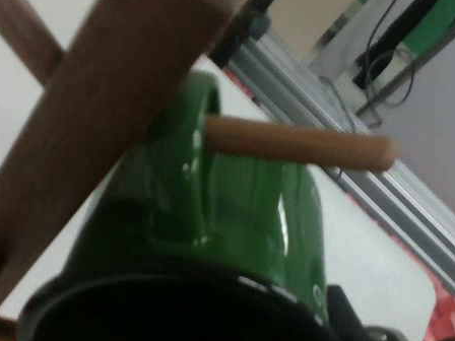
What's the real length of the peg, longest dimension, in centimetres?

4.2 centimeters

For this image, determine the depth of the peg. [centimetres]

13.6 centimeters

